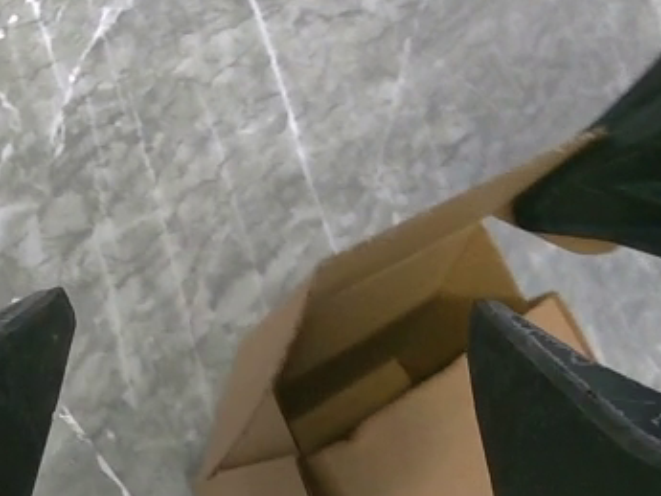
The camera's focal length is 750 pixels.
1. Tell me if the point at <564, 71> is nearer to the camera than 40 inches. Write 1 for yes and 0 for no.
1
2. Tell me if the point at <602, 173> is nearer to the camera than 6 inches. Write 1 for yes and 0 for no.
0
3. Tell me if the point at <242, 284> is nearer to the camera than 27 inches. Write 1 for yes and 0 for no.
1
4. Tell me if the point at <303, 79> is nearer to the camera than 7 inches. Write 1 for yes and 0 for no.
0
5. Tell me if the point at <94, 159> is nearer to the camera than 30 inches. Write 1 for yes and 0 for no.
1
